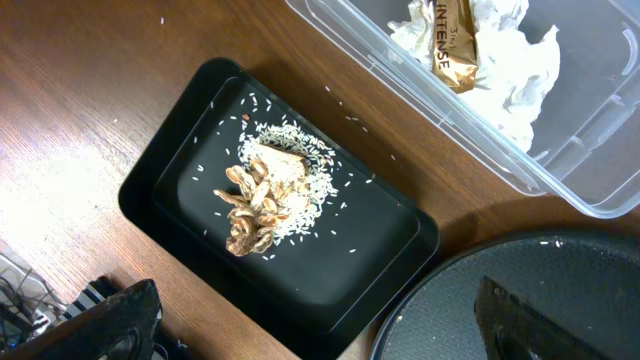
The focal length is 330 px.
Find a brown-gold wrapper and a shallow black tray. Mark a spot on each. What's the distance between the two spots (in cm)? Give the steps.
Brown-gold wrapper: pixel (454, 31), depth ≈ 27.4 cm
Shallow black tray: pixel (314, 293), depth ≈ 34.6 cm
Gap in the image plane ≈ 27.5 cm
Depth gap = 34.6 - 27.4 = 7.2 cm
Total distance = sqrt(gap in the image plane^2 + depth gap^2) = sqrt(27.5^2 + 7.2^2) = 28.4 cm
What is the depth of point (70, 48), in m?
0.348
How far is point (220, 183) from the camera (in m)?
0.344
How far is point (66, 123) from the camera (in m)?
0.358
